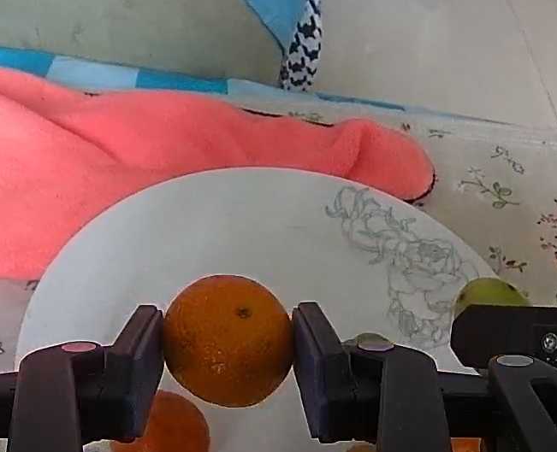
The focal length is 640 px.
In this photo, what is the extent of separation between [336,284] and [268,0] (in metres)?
0.181

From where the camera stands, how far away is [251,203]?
28.6cm

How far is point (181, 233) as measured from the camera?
0.269 metres

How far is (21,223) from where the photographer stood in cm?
25.1

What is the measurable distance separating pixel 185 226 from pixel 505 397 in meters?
0.199

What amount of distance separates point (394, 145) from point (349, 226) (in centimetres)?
5.8

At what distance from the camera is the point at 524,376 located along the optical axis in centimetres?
9.4

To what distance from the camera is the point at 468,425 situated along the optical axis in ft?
0.312

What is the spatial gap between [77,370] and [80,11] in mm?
321

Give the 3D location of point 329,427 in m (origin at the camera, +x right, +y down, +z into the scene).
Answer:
(0.009, 0.033, 0.102)

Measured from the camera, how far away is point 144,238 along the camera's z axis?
26.1cm

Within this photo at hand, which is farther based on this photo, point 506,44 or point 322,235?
point 506,44

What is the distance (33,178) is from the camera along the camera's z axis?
0.856 feet

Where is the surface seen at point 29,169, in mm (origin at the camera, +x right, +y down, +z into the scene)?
(-108, -23, 262)

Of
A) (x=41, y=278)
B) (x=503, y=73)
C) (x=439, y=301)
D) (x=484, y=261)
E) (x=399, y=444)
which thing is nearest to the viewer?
(x=399, y=444)

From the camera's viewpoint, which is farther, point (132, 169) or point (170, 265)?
point (132, 169)

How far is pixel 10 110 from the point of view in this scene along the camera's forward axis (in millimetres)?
275
